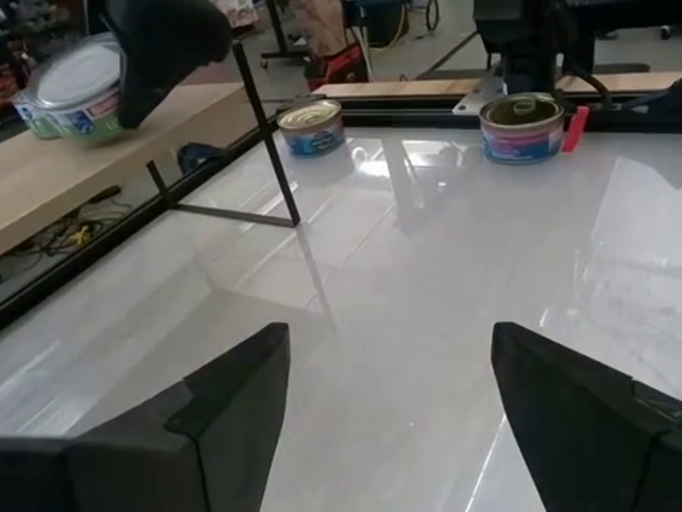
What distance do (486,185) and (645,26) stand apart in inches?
19.90

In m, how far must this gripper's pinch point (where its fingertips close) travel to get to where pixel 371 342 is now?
0.222

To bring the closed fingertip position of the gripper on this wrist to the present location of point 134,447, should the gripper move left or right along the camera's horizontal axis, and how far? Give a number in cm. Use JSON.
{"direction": "left", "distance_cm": 3.2}

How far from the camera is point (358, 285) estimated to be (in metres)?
0.379

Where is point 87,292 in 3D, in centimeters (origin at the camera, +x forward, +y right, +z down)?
(46.7, -25.6, 3.7)

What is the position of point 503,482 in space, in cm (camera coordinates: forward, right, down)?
(22.9, 8.3, 11.5)

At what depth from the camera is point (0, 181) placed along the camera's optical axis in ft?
1.062

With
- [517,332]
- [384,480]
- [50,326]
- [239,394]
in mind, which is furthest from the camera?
[50,326]

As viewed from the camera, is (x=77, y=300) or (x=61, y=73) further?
(x=77, y=300)

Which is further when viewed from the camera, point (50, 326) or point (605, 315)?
point (50, 326)

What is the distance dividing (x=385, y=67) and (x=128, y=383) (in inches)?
144.77

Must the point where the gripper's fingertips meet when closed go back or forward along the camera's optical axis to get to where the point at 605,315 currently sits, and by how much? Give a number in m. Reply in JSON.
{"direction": "forward", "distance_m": 0.188}

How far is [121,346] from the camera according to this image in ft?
1.272

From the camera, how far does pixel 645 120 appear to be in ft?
1.505

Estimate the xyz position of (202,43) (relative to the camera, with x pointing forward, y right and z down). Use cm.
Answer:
(27.7, -8.3, -12.7)

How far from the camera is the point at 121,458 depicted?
4.2 centimetres

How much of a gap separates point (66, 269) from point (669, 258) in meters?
0.557

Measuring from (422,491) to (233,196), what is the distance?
416 millimetres

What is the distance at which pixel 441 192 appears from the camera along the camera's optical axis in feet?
1.518

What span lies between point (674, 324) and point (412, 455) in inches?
7.17

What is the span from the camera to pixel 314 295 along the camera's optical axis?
38.2cm

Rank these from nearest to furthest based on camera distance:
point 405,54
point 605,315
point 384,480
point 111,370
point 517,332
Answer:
point 517,332
point 384,480
point 605,315
point 111,370
point 405,54

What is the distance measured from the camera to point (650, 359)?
0.869ft

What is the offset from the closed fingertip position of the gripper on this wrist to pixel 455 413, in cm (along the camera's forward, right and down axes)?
(15.8, 5.5, 7.2)

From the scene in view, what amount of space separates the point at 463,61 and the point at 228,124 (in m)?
3.382

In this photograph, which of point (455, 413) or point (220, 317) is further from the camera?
point (220, 317)

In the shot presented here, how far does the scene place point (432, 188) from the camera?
0.471m
